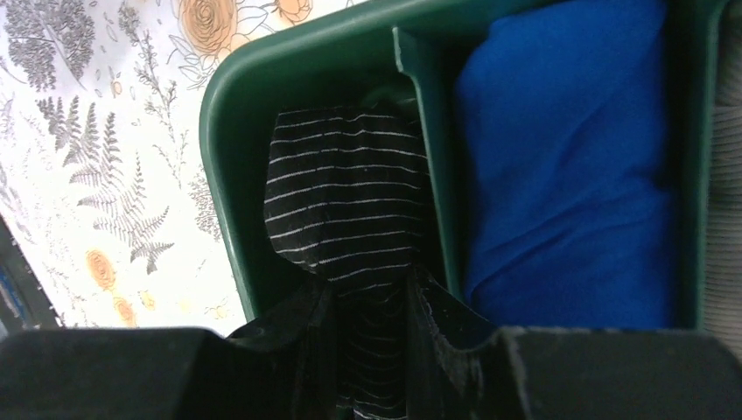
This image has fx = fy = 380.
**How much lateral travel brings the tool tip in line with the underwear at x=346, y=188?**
0.7 cm to the left

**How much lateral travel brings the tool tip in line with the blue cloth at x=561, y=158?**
4.5 cm to the right

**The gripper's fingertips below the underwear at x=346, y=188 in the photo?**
yes

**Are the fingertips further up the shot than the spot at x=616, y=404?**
yes

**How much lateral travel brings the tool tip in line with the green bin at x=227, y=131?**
4.2 cm to the left

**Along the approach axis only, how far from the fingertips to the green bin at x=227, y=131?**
~0.7 cm

